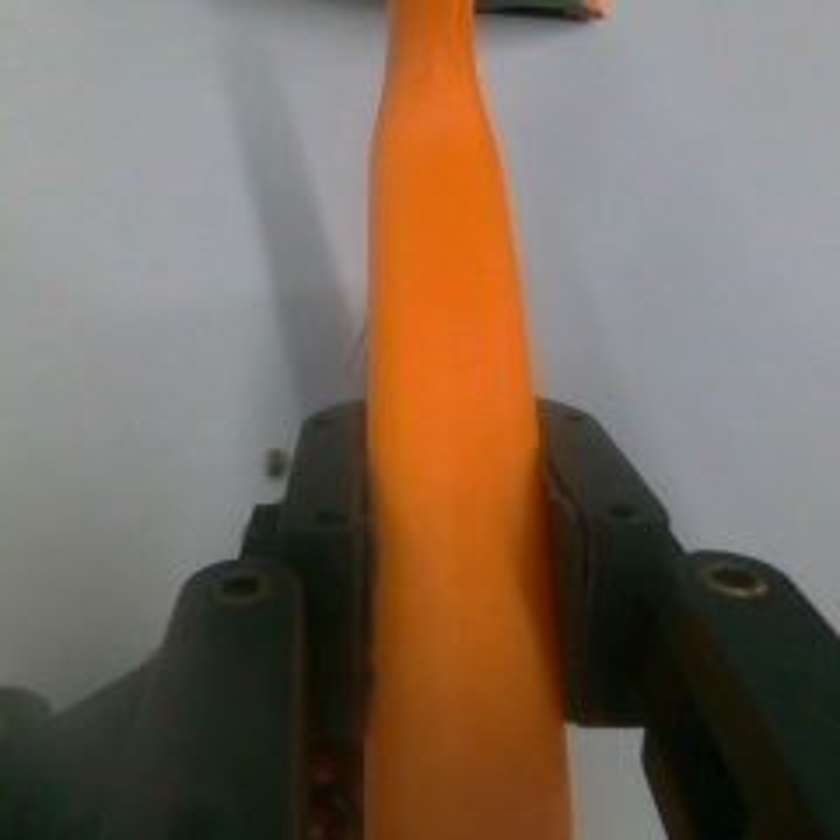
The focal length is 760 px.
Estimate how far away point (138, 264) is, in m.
0.19
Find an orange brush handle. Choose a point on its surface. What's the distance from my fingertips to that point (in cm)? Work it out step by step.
Where the fingertips would meet: pixel (436, 462), depth ≈ 11.2 cm
Orange brush handle: pixel (467, 768), depth ≈ 6.9 cm
Ahead = object depth − fingertip depth = 6.9 − 11.2 = -4.3 cm
Right of the fingertips ≈ -0.1 cm
Down from the fingertips ≈ 2.5 cm
Straight-line distance = √(ahead² + right² + down²) = √((-4.3)² + (-0.1)² + 2.5²) = 5.0 cm
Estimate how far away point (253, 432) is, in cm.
17.0
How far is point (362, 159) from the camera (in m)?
0.22
